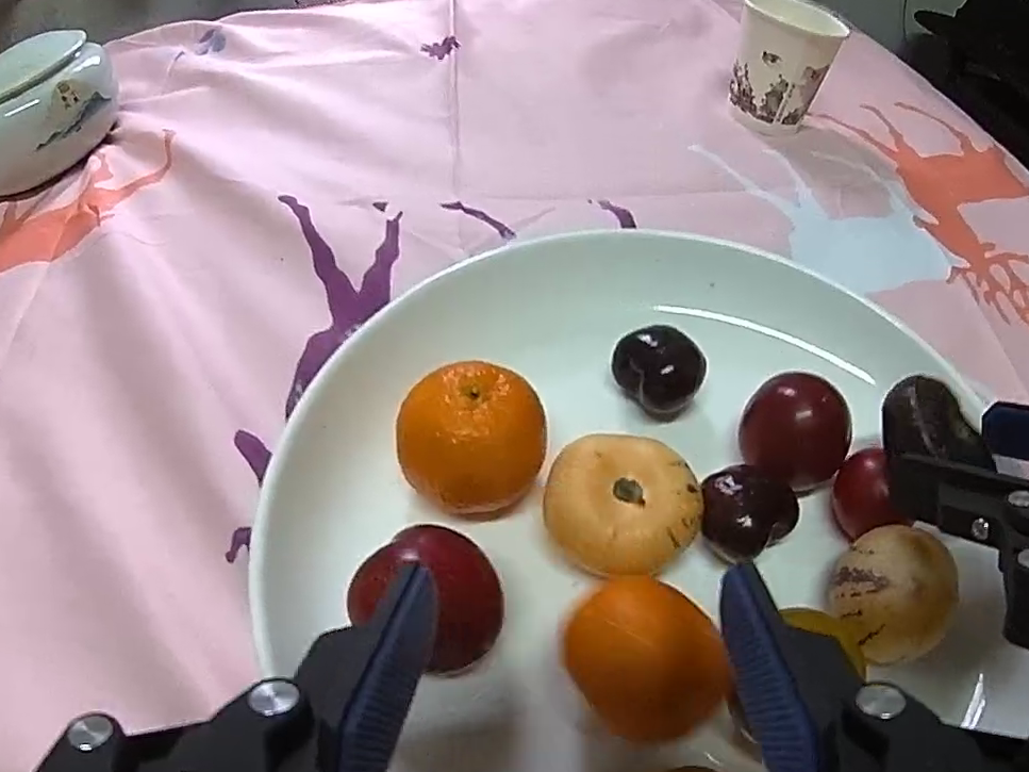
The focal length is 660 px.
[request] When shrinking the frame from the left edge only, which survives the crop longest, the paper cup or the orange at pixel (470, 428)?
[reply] the paper cup
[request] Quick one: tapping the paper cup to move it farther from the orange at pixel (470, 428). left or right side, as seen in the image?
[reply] left
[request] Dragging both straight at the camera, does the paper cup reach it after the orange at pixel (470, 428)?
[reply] yes
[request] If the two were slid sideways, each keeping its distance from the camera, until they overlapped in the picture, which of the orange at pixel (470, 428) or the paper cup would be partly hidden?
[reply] the paper cup
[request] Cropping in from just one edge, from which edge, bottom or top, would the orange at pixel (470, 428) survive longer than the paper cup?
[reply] top
